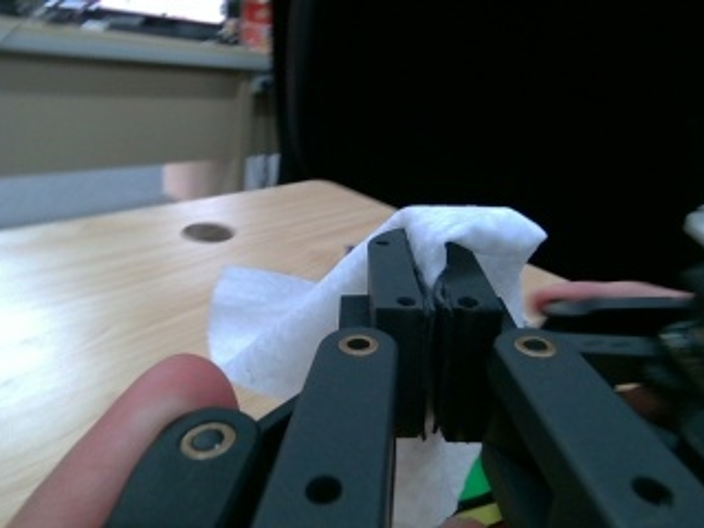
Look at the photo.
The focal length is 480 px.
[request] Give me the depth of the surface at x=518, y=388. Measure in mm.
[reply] 64 mm
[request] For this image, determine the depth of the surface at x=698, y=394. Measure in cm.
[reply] 16.5 cm
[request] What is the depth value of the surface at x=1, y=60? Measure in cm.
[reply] 124.7 cm
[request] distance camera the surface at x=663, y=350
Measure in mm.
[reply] 180 mm
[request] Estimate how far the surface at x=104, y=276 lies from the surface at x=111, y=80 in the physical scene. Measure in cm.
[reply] 133.4 cm
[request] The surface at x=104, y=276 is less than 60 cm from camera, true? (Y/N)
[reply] Y
